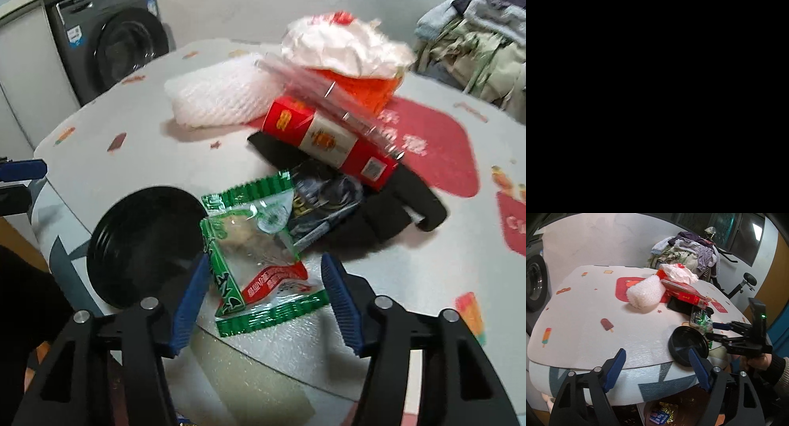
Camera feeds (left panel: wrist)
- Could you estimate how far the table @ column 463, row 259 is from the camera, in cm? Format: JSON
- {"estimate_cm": 13.1}
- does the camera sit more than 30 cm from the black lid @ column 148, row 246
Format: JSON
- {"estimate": false}
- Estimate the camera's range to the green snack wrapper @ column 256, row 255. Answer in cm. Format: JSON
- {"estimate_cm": 12.2}
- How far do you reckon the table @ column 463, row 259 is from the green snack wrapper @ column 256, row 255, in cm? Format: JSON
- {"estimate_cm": 15.2}
